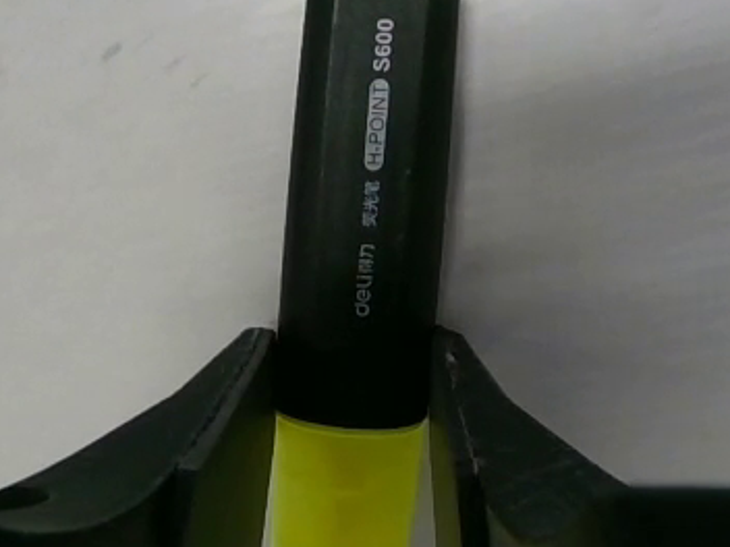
the yellow-capped marker at (x=368, y=166) z distance from camera:
0.13 m
range the yellow-capped marker at (x=368, y=166) to the spot at (x=683, y=276):
0.06 m
the spot at (x=538, y=490) → the spot at (x=117, y=3) length:
0.11 m
the spot at (x=560, y=456) z-depth:
0.09 m
the spot at (x=320, y=100) ↔ the spot at (x=330, y=344) distance:
0.04 m
camera range to the spot at (x=436, y=27):
0.13 m
depth of the spot at (x=538, y=490):
0.08 m
